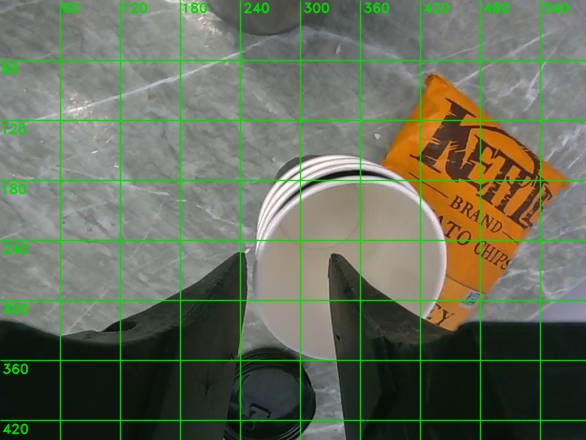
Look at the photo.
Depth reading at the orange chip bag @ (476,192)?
28.8 cm
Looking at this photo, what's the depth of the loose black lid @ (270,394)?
34.0 cm
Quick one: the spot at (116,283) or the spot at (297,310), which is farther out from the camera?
the spot at (116,283)
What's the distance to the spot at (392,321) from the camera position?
8.0 cm
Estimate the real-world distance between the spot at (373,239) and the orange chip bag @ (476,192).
11.9 cm
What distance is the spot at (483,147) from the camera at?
28.2 cm
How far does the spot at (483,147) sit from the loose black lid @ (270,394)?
28.8 cm
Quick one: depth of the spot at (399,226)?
19.3 cm
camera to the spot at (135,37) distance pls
26.6 cm
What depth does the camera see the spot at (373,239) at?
22.7 cm
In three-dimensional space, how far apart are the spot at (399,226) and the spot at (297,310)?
7.0 cm
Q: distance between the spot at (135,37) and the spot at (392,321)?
28.2 cm
